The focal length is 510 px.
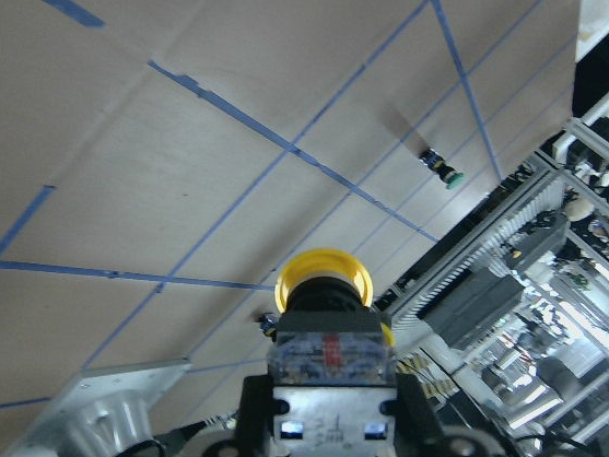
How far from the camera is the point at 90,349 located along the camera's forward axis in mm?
682

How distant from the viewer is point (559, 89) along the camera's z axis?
1.15 m

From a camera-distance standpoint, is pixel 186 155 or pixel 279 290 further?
pixel 186 155

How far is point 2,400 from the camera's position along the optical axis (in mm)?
636

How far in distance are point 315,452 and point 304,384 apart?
0.02 meters

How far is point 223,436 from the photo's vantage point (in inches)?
5.02

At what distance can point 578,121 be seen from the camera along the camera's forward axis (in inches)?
52.99

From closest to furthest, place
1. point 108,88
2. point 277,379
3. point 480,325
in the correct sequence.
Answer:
1. point 277,379
2. point 108,88
3. point 480,325

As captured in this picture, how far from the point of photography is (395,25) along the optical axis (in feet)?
1.91

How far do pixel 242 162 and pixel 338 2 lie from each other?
7.95 inches

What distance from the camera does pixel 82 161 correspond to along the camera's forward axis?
439 millimetres

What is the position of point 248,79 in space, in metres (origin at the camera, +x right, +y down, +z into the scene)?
(-0.055, -0.147, 0.495)

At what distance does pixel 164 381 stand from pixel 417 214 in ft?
2.12

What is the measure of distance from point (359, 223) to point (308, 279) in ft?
2.61

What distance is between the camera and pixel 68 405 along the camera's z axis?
736 millimetres

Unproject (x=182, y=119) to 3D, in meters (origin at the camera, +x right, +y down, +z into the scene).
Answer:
(-0.117, -0.104, 0.478)

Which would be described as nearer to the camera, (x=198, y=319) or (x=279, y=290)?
(x=279, y=290)
